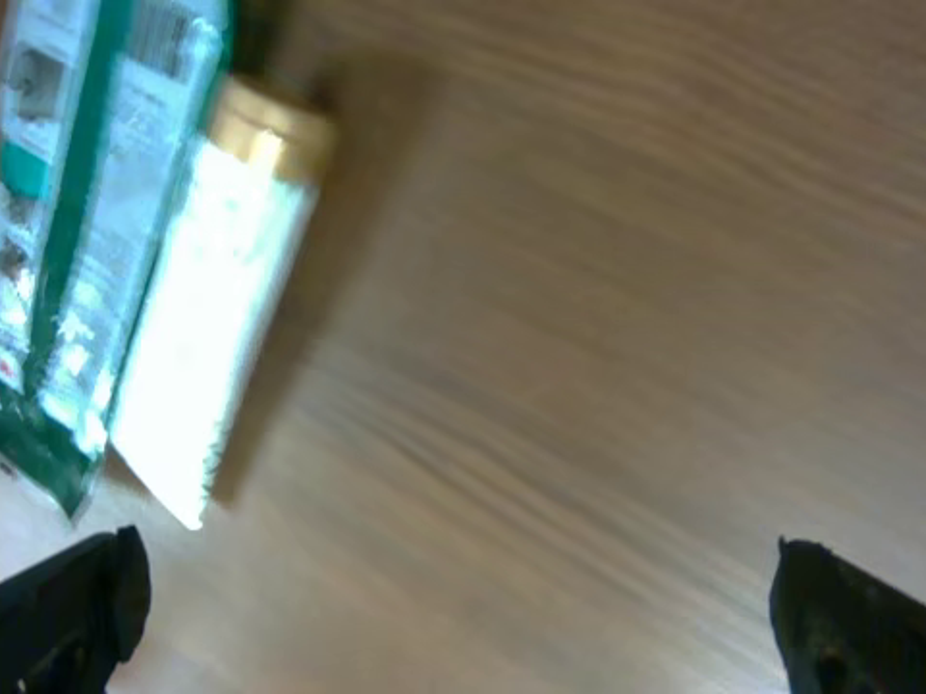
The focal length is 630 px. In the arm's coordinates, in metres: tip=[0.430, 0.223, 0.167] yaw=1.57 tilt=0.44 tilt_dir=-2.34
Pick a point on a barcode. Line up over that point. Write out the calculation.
Barcode: at (147, 51)
Going straight down, the gripper lands at: (582, 379)
Offset right in the image ≈ -0.197 m
Offset up in the image ≈ 0.144 m
Image right, in the arm's axes = (cos(yaw), sin(yaw)) = (cos(1.57), sin(1.57)) = (0.001, 1.000)
Image up, in the arm's axes = (-sin(yaw), cos(yaw)) = (-1.000, 0.001)
Move = offset right × image right + offset up × image up = -0.197 × (0.001, 1.000) + 0.144 × (-1.000, 0.001) = (-0.144, -0.197) m
New position = tip + move = (0.430, 0.223) + (-0.144, -0.197) = (0.286, 0.026) m
Length of the move = √((-0.144)² + (-0.197)²) = 0.244 m
Lined up before moving (within 0.02 m)? 0.244 ≥ 0.02, so no
